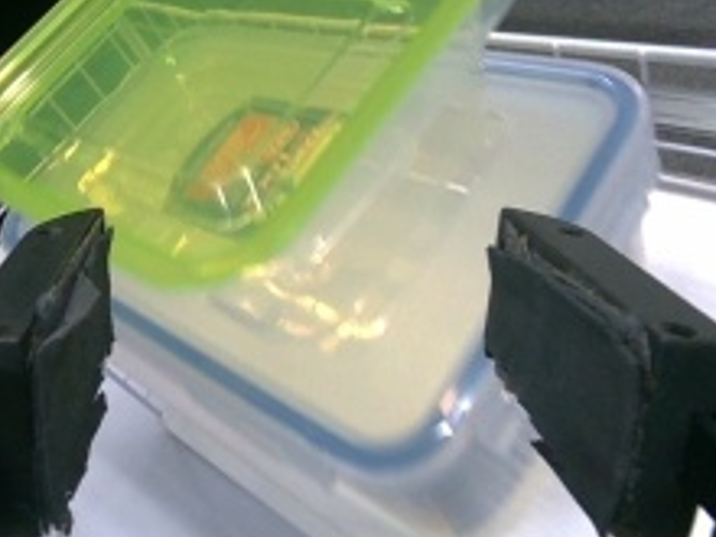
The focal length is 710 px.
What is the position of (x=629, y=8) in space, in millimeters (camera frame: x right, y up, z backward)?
(564, 551, -1565)

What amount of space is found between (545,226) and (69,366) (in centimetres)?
6.5

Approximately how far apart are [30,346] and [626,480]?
0.06m

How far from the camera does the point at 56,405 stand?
0.07 meters

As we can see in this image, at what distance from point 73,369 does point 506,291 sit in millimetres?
59

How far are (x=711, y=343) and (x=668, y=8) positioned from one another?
1661 mm

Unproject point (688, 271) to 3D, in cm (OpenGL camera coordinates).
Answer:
(19.0, -0.1, -45.1)

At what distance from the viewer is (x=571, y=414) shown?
0.294 ft

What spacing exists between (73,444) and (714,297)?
42.6 centimetres

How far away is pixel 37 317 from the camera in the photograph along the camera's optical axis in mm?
69

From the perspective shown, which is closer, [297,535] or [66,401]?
[66,401]

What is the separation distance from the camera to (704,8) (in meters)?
1.50

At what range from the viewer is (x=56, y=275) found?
0.250ft

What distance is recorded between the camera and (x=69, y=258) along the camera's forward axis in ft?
0.27

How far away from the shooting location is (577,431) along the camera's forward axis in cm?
8.8

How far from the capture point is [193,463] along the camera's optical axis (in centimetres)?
48.4

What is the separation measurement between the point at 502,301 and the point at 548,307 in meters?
0.01

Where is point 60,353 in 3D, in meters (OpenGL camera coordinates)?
(-0.031, -0.009, -0.071)

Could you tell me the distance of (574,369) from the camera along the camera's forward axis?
0.289ft
